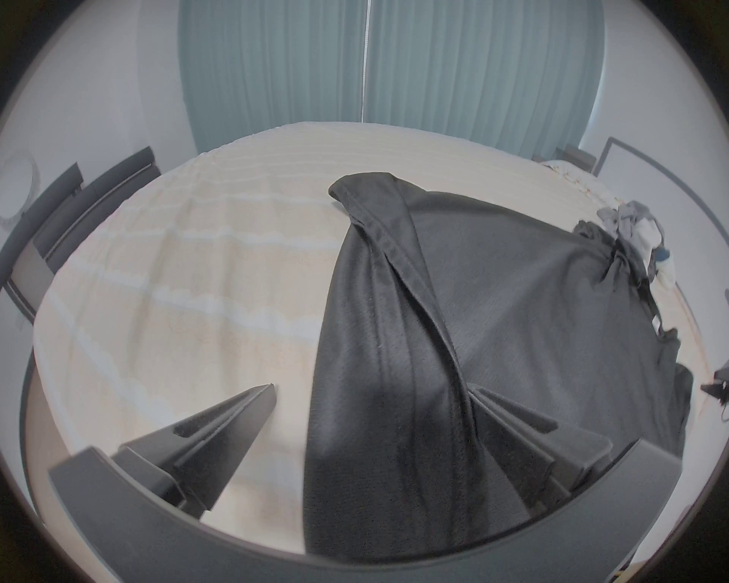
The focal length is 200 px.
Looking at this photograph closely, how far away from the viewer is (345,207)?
7.07 inches

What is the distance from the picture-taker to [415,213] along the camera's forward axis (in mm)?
189

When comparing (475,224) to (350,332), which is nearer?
(350,332)

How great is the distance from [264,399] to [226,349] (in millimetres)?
44

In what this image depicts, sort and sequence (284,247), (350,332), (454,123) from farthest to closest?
(454,123), (284,247), (350,332)

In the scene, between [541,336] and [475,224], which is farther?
[475,224]

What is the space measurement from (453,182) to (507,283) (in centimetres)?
23.4

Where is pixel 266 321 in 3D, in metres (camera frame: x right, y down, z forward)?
(-0.060, 0.018, 0.113)

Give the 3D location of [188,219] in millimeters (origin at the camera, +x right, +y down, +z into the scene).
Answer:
(-215, -88, 183)

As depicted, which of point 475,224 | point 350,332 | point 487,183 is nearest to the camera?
point 350,332

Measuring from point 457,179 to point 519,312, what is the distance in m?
0.286

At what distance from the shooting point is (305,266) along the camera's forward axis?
0.143 m

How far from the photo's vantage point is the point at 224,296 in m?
0.121

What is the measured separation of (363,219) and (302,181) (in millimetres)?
155

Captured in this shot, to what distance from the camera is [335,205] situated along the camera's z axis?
202 millimetres

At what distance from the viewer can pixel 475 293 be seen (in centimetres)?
13.2

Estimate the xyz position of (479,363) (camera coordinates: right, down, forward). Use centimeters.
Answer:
(6.6, 4.2, 10.0)

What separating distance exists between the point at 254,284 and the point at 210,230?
108mm

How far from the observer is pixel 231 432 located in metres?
0.053

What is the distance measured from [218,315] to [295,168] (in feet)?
0.943

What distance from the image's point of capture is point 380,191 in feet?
0.599

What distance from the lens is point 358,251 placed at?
14.3cm
